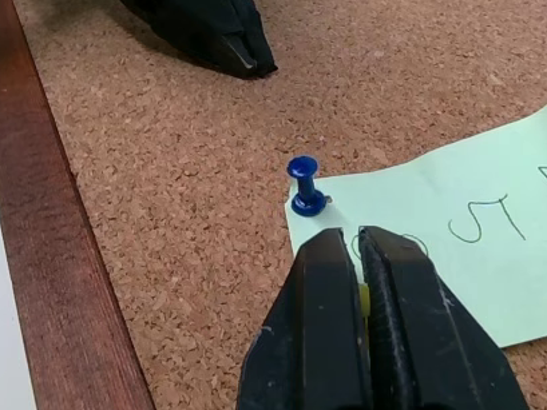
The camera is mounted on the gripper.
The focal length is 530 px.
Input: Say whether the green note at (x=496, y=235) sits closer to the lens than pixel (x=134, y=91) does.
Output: yes
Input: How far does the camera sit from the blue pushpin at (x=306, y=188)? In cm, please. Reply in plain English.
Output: Relative to the camera, the blue pushpin at (x=306, y=188) sits at a depth of 11.6 cm.
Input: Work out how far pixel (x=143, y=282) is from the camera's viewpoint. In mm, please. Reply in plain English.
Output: The camera is separated from pixel (x=143, y=282) by 111 mm.
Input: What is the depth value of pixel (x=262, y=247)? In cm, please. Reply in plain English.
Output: Measured from the camera, pixel (x=262, y=247) is 11.6 cm away.
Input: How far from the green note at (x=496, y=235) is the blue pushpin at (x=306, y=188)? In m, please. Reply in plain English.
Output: The distance separating the blue pushpin at (x=306, y=188) and the green note at (x=496, y=235) is roughly 0.042 m.
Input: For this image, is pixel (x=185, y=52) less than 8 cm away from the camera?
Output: no
